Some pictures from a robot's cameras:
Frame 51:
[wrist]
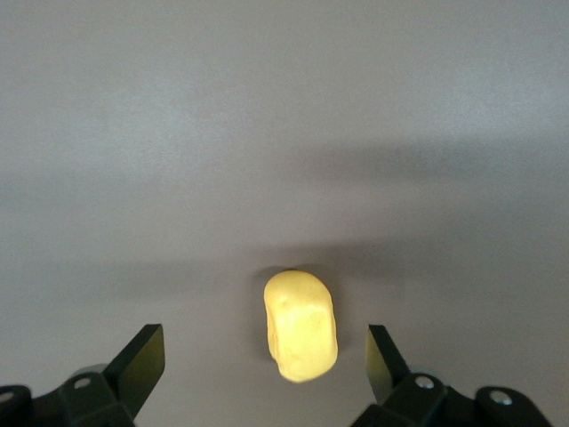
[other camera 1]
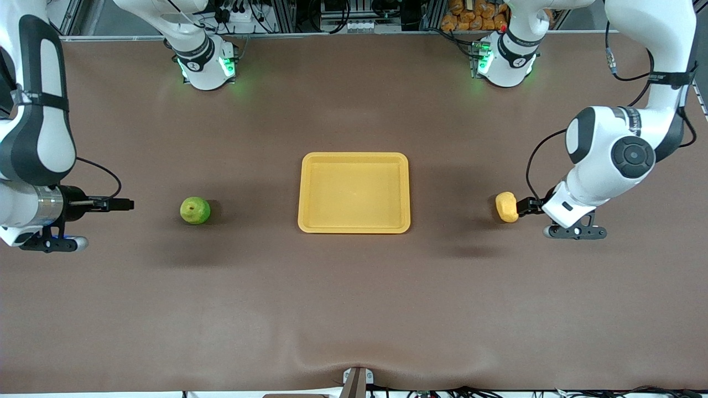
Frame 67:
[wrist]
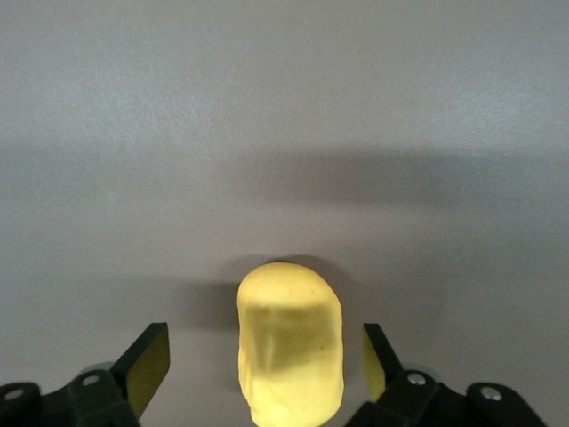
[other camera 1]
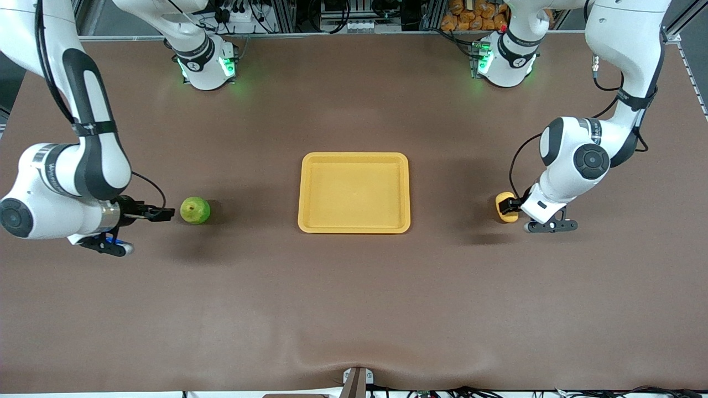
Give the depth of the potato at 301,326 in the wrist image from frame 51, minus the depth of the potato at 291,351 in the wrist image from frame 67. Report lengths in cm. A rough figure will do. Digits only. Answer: 7
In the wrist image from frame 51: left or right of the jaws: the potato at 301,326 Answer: right
